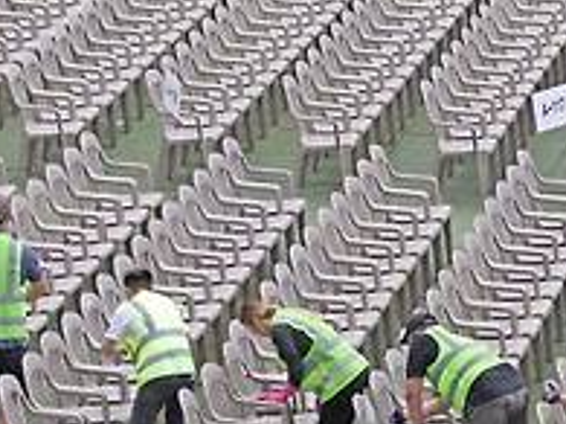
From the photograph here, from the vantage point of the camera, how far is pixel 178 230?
29.2 m

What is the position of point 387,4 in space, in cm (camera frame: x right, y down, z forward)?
(75, -148, 3596)

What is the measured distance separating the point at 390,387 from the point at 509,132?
305 inches

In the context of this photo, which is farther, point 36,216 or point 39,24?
point 39,24

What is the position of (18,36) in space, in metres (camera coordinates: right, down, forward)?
(-1.84, -1.23, 35.13)

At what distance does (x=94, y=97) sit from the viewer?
3353cm

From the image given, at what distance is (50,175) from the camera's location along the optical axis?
2999cm

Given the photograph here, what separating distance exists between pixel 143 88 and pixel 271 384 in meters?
8.46

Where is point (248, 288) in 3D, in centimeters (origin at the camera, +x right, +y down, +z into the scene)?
(-20, 44, 2917)

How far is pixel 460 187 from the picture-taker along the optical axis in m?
32.9

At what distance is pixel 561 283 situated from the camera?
94.8ft

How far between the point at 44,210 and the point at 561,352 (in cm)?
322

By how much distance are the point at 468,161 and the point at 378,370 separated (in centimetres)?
580

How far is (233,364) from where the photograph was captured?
26.4 m

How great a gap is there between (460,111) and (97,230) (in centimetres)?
423

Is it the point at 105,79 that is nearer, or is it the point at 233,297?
the point at 233,297

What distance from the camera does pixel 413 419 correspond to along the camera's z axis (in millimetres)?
25035

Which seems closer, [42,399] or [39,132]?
[42,399]

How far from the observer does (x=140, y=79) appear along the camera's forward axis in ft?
113

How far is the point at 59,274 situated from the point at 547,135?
6.43 meters

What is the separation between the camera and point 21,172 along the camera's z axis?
108ft
